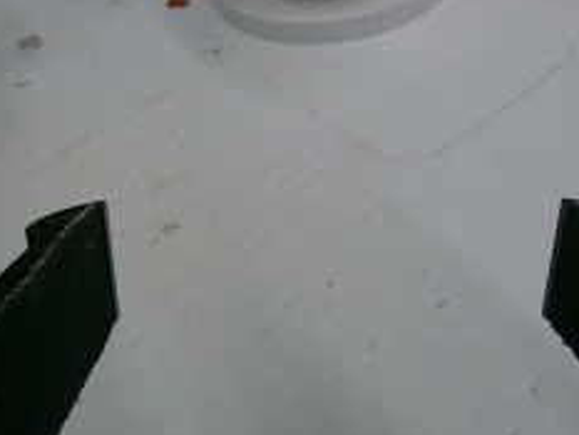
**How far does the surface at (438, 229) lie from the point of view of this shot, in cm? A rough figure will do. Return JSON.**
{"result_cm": 23}

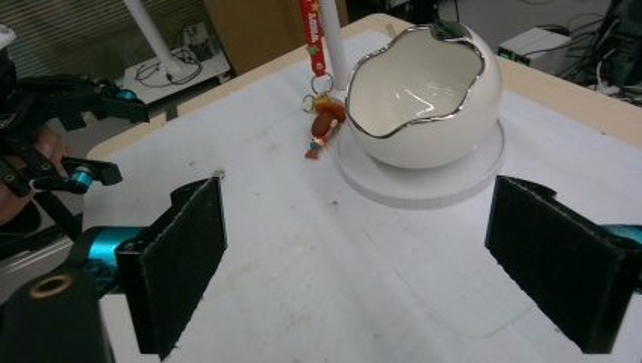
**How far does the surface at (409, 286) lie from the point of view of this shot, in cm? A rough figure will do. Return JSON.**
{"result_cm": 25}

